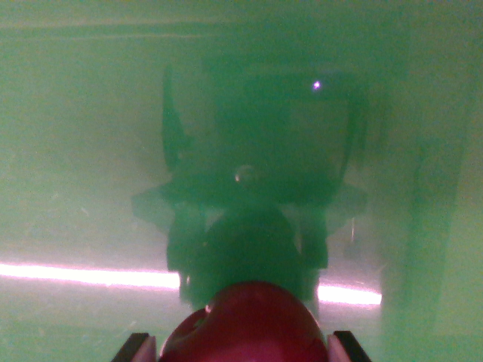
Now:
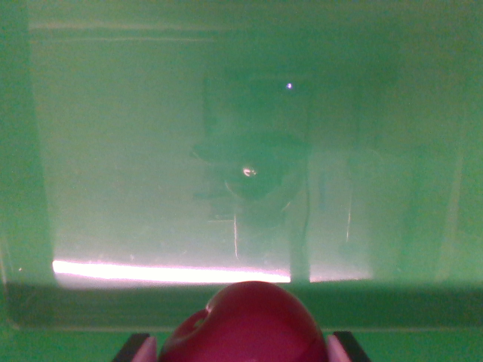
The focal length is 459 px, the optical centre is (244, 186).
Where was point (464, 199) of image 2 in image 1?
out of view
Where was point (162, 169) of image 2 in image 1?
[87, 177]
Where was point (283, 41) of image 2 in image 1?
out of view
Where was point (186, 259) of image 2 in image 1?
hidden
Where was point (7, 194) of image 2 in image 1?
out of view
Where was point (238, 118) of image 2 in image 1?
[224, 82]
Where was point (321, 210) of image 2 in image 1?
[372, 250]
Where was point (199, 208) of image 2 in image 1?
[155, 246]
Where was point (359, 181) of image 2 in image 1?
[443, 198]
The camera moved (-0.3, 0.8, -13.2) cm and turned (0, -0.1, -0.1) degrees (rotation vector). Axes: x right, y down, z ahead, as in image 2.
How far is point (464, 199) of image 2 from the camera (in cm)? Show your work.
Match in image 1: out of view, so can't triangulate
Estimated depth ≈ 29.9 cm
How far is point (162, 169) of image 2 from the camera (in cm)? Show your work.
Match in image 1: (87, 177)
Lens distortion: small
Corrected for the turn = (87, 177) rotated by (0, 0.1, 0.1) degrees = (88, 177)
Shift in x = 88 - 162 = -74 px
Pixels from centre = 88 - 244 = -156 px
Depth = (focal length · move right - pixels from centre · move ahead) / shift = (459 · (-0.3) - (-156) · (-13.2)) / (-74) = (-137.7 - 2059.2) / (-74) = -2196.9 / (-74) = 29.7 cm
